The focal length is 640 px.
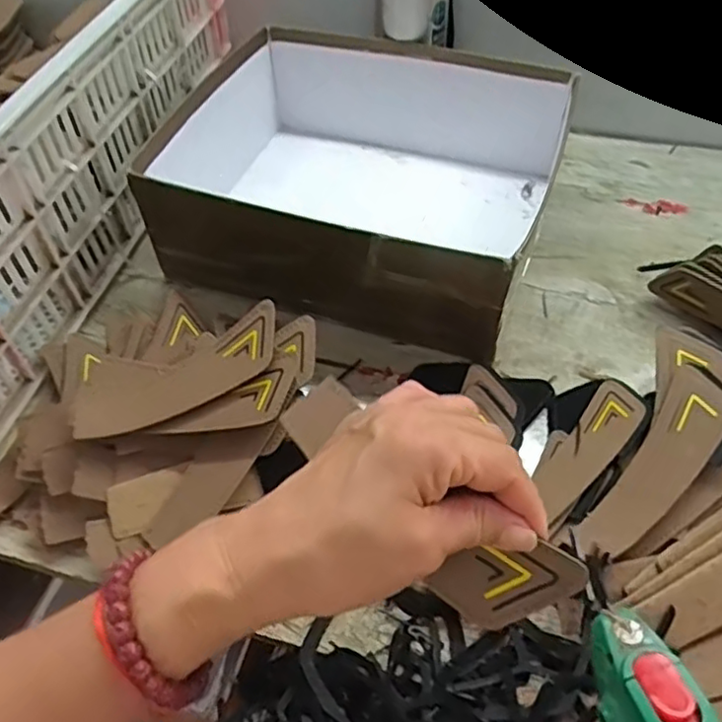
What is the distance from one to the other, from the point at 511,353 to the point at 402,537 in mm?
349

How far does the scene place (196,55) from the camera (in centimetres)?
69.6

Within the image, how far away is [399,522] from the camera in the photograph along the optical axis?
0.217 m

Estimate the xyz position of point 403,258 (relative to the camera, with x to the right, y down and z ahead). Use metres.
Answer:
(0.032, -0.076, 0.478)

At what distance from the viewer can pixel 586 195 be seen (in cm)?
67.4

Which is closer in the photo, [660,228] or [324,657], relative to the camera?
[324,657]

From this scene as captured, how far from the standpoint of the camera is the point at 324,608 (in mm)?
221

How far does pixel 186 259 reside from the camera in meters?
0.592

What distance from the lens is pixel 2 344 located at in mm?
484

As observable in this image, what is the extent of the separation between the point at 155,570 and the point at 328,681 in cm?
20.5

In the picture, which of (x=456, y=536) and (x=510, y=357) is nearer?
(x=456, y=536)

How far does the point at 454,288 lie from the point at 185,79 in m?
0.398

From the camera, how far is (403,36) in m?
0.651

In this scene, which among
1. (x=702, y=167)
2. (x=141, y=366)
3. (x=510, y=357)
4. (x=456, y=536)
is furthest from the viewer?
(x=702, y=167)

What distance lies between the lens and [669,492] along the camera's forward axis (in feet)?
1.299

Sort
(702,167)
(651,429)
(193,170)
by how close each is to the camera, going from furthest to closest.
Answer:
(702,167)
(193,170)
(651,429)

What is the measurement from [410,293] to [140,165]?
251 mm

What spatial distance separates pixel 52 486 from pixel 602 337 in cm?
44.5

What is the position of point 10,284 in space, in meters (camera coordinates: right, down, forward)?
(-0.266, -0.058, 0.489)

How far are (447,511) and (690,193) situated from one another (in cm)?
58.4

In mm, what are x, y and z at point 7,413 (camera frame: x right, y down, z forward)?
(-279, 42, 508)

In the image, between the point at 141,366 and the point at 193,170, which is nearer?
the point at 141,366

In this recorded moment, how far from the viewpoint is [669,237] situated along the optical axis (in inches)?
24.64
